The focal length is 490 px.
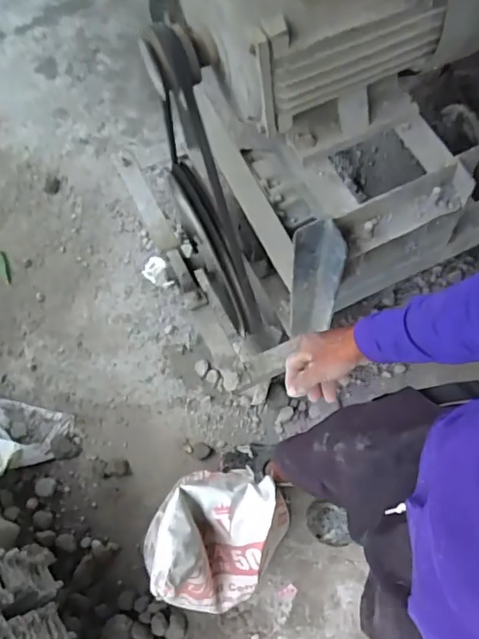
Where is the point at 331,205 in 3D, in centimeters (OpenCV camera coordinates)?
(14.7, -16.6, 75.9)

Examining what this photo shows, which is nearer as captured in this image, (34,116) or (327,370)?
(327,370)

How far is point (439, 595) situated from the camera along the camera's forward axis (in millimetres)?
330

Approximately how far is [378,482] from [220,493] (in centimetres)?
50.9

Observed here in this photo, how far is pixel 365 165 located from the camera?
1194 mm

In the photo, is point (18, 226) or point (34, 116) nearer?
point (18, 226)

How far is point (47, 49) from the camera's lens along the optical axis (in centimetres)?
205.3

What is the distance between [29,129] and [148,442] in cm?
110.0

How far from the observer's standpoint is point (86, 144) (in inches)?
72.06

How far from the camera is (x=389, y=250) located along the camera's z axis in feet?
2.80

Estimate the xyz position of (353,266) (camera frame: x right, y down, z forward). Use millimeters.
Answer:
(210, -88, 867)

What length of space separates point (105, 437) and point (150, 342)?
29.7 cm

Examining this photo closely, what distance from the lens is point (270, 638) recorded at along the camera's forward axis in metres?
1.16

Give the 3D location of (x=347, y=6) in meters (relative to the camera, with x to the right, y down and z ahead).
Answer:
(0.152, -0.402, 0.690)

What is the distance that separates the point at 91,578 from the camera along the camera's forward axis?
1.24 m

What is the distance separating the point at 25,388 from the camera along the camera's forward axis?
4.902 ft

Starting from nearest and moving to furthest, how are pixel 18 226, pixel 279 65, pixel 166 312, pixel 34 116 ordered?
pixel 279 65 < pixel 166 312 < pixel 18 226 < pixel 34 116

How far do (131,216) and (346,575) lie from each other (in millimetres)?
1261

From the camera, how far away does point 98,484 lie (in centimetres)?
135.5

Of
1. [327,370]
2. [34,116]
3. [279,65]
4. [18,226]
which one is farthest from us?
[34,116]

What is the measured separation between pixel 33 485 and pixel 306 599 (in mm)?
782

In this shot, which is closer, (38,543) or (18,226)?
(38,543)

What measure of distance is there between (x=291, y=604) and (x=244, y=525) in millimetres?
401
